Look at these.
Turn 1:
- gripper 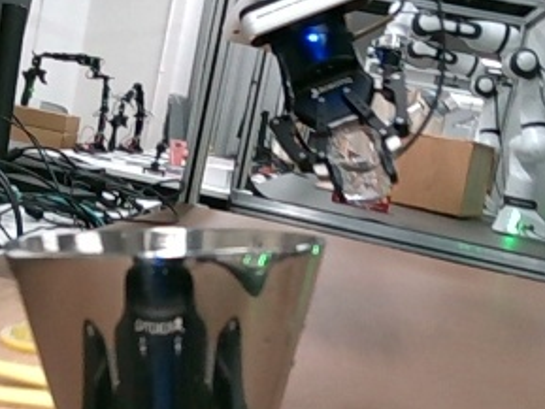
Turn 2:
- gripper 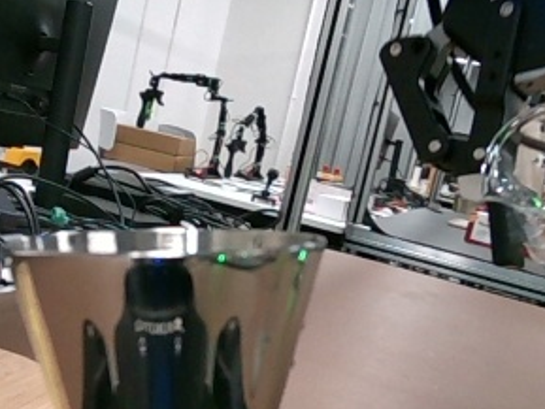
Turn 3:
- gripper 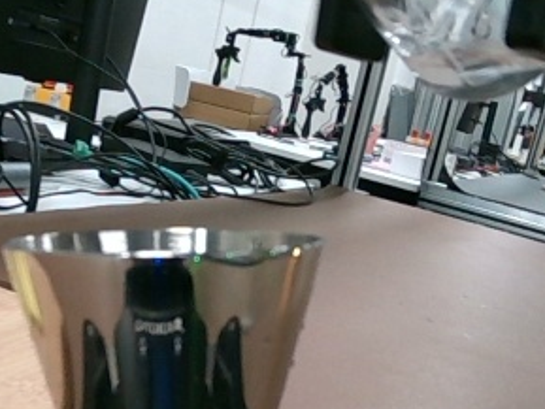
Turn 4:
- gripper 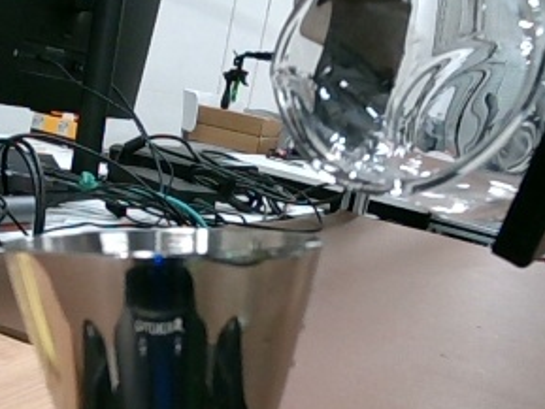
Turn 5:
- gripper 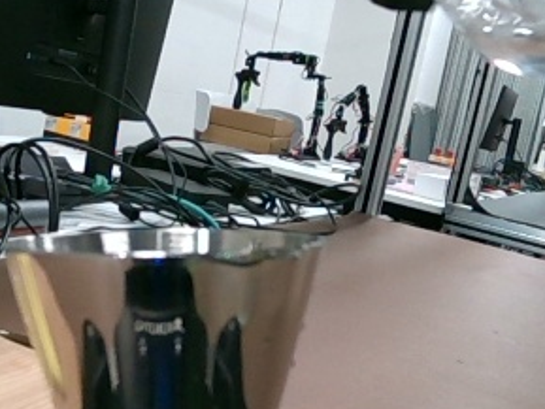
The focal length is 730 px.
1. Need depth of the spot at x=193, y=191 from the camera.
~1.067m
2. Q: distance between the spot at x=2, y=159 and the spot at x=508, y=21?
~0.609m
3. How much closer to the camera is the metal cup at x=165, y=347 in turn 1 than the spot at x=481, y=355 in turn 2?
0.786m
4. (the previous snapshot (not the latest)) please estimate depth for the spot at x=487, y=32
~0.210m
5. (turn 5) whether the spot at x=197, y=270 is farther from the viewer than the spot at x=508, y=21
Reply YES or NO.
NO
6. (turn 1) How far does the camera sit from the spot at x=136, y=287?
~0.093m
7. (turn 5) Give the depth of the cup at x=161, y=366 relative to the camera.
~0.098m
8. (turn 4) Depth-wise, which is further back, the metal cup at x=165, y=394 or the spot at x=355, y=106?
the spot at x=355, y=106
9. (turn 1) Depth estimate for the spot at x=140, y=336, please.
~0.094m
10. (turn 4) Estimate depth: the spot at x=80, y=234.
~0.117m
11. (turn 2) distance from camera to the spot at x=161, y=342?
~0.095m
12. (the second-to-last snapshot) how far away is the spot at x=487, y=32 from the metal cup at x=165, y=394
~0.153m
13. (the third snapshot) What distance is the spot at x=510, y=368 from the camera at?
~0.547m
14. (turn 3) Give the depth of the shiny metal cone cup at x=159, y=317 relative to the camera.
~0.094m
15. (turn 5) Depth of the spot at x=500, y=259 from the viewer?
~1.204m
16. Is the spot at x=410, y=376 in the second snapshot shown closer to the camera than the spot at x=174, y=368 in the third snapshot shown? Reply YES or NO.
NO
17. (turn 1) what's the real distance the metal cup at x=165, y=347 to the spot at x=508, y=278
~1.590m
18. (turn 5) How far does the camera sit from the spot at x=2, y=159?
~0.757m
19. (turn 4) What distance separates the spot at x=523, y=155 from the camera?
~0.211m
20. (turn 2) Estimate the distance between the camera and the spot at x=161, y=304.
~0.094m
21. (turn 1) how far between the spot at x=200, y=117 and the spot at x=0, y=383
~1.280m
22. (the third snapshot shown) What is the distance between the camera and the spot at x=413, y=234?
~1.064m
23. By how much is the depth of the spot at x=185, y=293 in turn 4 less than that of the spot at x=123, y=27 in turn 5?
0.926m
